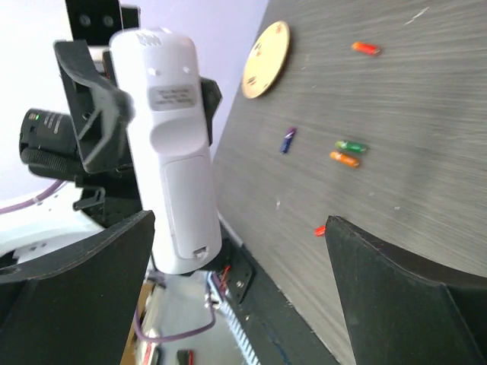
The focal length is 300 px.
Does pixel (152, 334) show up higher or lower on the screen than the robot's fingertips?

lower

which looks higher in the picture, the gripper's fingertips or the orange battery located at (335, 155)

the orange battery located at (335, 155)

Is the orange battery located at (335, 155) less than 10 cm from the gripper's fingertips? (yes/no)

no

